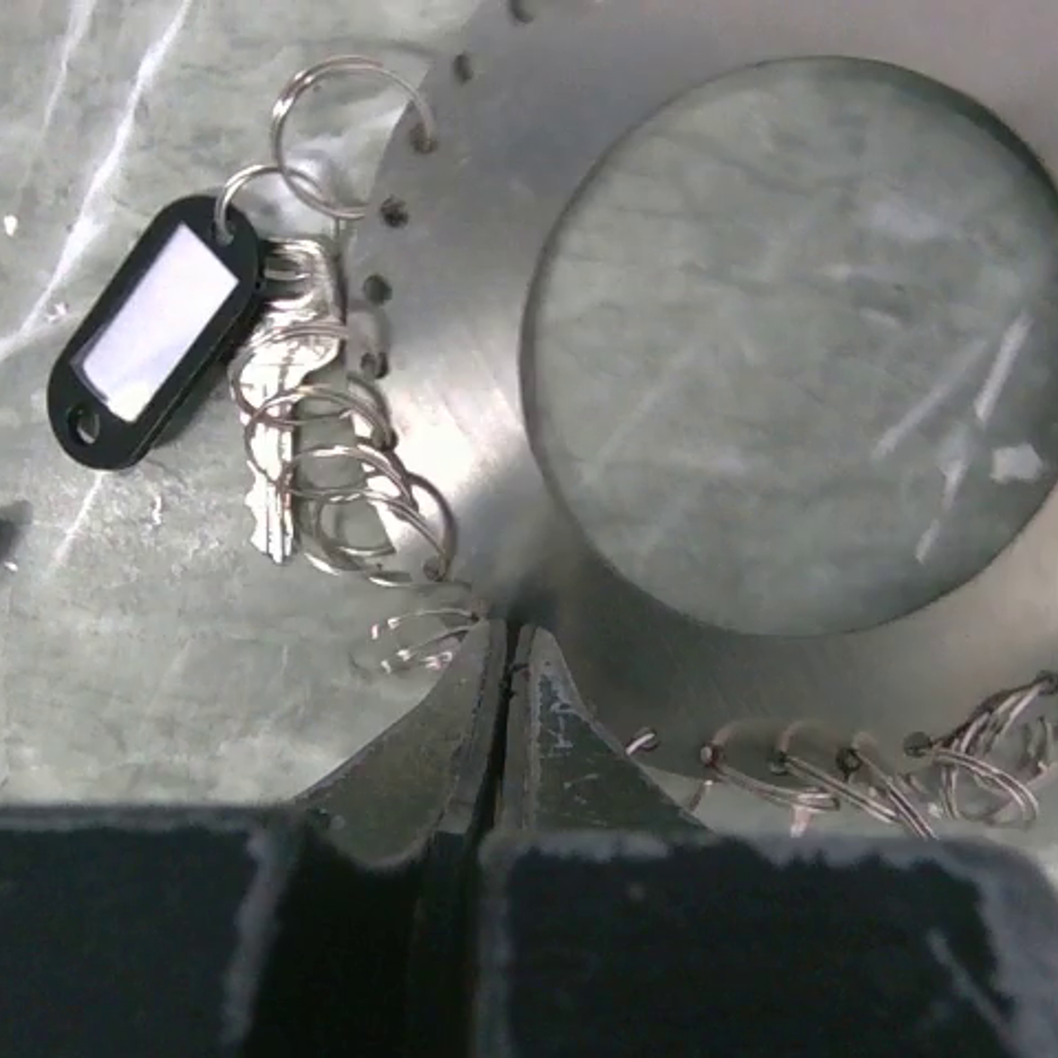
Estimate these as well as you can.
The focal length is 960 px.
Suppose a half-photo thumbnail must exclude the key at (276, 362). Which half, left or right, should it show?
Right.
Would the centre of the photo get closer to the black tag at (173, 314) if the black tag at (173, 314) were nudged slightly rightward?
Yes.
